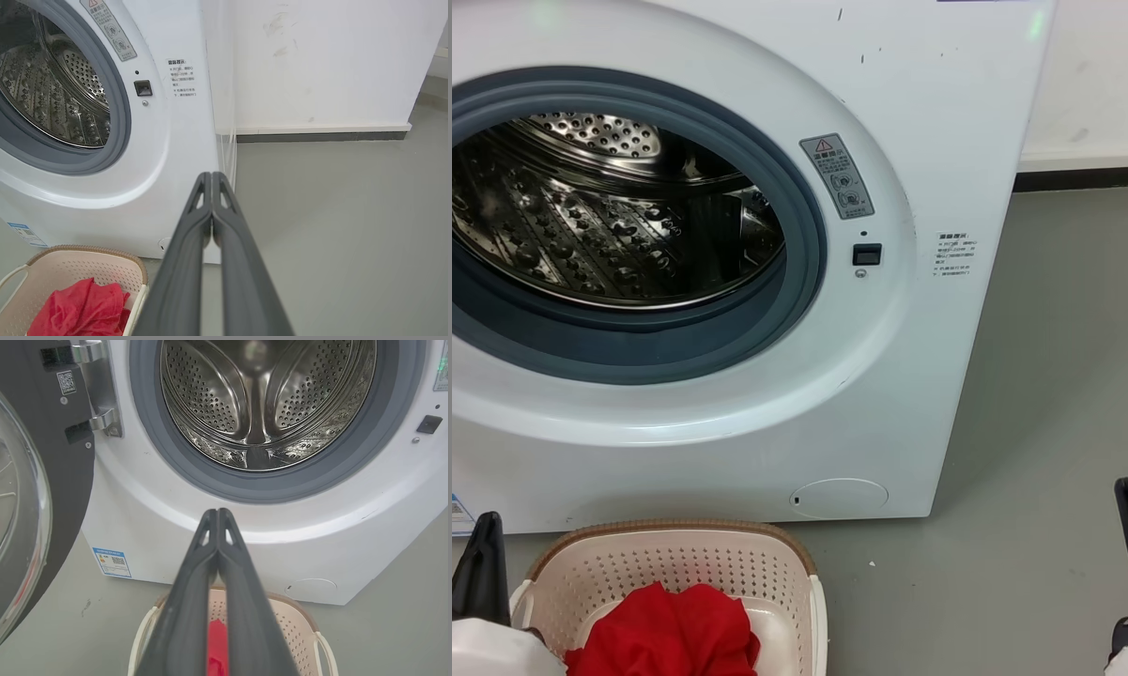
Estimate the distance between the camera and the basket at (64, 265). Measure in meters. Number only.

0.532

Estimate the distance between the camera and the point at (428, 217). Measure in meters. Number only.

0.681

Estimate the distance between the camera and the point at (290, 132). Measure in meters. Number only.

0.994

Estimate the distance between the camera and the point at (174, 126). Measure in meters. Number only.

0.334

Estimate the distance between the camera and the point at (29, 310). Measure in meters. Number only.

0.470

Estimate the distance between the camera and the point at (67, 63). Measure in meters. Number only.

0.684

Can you tell if the point at (68, 225) is closer to the camera than the point at (422, 54)? True or false?

true

